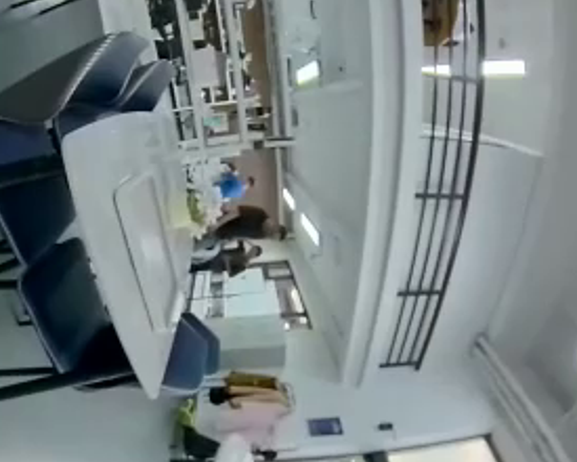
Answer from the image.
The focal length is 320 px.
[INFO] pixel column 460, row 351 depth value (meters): 5.38
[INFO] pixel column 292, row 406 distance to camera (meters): 4.03
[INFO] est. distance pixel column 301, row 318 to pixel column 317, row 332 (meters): 0.43
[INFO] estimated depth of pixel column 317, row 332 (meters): 5.77
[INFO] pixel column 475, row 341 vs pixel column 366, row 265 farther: pixel column 475, row 341
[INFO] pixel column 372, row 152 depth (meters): 3.69
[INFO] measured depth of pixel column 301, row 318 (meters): 5.96
